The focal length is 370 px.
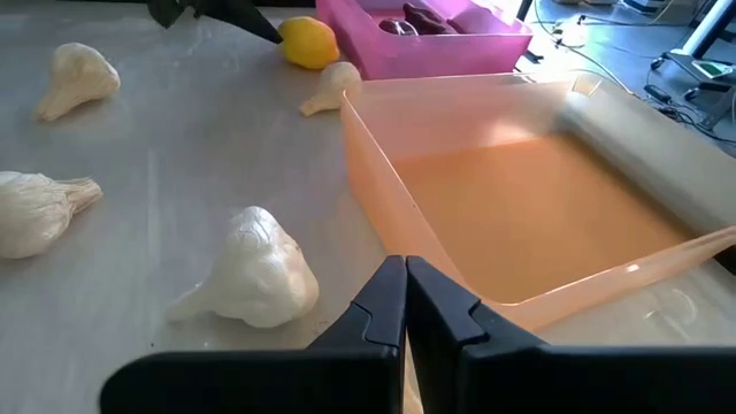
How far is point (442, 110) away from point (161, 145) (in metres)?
0.223

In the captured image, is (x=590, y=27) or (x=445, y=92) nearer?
(x=445, y=92)

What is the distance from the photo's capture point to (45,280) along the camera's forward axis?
0.651 feet

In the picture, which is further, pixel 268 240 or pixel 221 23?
pixel 221 23

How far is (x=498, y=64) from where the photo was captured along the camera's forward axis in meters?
0.408

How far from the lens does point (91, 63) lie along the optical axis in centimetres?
29.1

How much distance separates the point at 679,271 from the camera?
0.882 feet

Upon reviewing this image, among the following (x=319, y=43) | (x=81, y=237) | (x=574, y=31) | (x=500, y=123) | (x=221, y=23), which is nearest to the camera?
(x=81, y=237)

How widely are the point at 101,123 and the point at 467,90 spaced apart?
295mm

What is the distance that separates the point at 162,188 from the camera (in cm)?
25.7

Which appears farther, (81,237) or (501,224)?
(501,224)

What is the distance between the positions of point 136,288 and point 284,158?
140 millimetres

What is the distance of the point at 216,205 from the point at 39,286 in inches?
3.96

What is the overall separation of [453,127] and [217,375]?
0.307 m

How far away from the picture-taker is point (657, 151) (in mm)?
310

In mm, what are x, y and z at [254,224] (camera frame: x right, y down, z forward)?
(-57, 8, 178)

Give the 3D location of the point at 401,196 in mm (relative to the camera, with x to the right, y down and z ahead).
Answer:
(14, -6, 196)

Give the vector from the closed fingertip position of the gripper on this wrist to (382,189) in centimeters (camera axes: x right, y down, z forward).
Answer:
(-0.6, -3.0, 11.3)

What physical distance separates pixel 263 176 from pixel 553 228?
22.4cm

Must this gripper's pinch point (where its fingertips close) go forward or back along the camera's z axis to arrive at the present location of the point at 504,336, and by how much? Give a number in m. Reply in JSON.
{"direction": "back", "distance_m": 0.048}

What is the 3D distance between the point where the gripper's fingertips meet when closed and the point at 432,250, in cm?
6.9

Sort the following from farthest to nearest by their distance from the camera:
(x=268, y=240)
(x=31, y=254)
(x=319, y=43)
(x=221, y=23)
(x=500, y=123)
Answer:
(x=221, y=23), (x=319, y=43), (x=500, y=123), (x=31, y=254), (x=268, y=240)

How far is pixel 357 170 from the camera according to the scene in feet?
0.868

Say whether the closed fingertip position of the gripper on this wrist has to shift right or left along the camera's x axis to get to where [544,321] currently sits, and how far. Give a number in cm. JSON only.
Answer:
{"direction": "right", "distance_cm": 8.9}

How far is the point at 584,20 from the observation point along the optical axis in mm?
3856

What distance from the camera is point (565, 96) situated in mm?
356

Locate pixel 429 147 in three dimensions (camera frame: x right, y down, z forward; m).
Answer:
(0.047, -0.051, 0.320)
